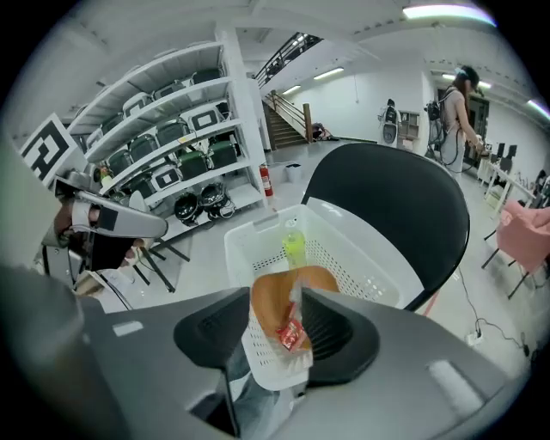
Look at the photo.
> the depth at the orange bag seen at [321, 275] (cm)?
about 35.2 cm
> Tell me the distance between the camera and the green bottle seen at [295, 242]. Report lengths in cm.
about 32.5 cm
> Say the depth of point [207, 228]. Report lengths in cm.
about 149.5 cm
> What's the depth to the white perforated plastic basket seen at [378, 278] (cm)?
about 18.9 cm
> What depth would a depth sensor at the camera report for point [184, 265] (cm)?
about 110.6 cm
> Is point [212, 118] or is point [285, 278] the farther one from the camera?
point [212, 118]
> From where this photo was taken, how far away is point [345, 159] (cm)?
about 30.1 cm
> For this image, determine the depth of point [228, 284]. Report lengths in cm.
about 90.2 cm
